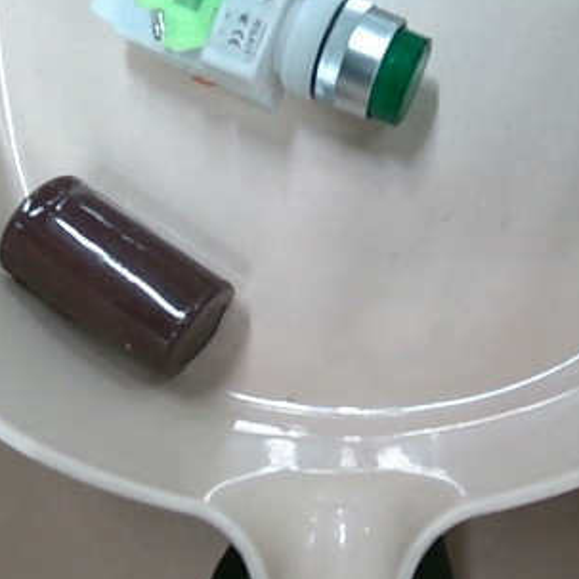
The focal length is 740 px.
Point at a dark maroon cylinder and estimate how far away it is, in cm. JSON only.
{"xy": [75, 247], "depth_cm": 18.5}
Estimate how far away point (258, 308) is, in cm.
20.0
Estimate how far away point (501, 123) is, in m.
0.197
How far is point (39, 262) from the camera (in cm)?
18.5
